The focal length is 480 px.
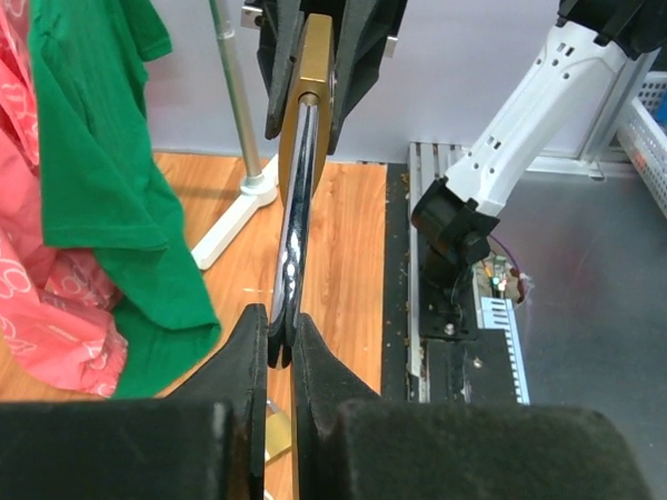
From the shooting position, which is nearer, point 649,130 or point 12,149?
point 12,149

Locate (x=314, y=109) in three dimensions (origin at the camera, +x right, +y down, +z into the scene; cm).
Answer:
(-0.7, -4.5, 15.4)

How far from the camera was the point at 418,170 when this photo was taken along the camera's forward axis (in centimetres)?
82.9

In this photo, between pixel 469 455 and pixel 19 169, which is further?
pixel 19 169

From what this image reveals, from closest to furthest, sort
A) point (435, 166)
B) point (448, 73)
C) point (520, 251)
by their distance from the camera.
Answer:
point (520, 251) < point (448, 73) < point (435, 166)

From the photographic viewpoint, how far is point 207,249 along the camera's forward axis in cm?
66.1

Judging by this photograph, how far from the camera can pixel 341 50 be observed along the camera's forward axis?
190mm

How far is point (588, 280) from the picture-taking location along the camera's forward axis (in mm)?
669

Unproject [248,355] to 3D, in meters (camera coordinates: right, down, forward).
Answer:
(-0.018, 0.023, 0.101)

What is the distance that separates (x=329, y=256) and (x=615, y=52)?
393 mm

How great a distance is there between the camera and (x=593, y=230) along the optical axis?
0.735 meters

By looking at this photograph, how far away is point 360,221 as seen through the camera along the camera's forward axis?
0.739m

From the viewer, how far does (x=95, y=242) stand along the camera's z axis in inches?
16.01

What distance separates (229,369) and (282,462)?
1.450ft

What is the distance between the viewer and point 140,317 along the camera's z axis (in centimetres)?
59.6

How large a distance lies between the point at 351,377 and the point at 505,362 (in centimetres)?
53.4

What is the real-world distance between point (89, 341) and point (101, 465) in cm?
50.4

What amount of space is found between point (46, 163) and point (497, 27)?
2.114 ft

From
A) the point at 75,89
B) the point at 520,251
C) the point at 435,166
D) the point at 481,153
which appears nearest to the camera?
the point at 75,89

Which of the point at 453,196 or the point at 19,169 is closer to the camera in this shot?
the point at 19,169

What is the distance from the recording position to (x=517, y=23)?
720 mm

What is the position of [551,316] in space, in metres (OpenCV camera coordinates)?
(0.272, 0.083, 0.627)

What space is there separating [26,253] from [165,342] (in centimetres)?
20.3
